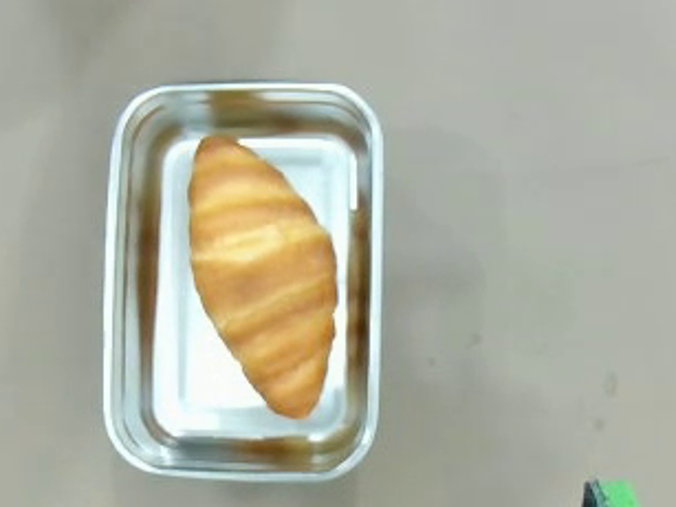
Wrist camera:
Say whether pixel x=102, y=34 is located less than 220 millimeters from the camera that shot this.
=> no
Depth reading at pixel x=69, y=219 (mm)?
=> 422
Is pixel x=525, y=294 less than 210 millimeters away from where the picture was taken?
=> no
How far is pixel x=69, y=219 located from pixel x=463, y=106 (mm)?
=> 223
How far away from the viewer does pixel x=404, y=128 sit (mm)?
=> 426
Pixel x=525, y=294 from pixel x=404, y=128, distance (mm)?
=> 109
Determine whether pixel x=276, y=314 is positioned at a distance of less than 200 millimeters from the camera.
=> no
